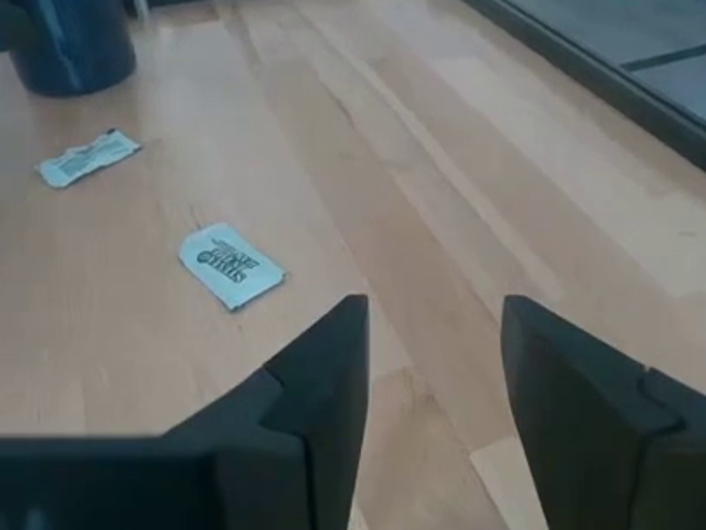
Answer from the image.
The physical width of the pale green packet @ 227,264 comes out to 33 mm.
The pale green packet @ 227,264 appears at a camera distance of 307 mm.
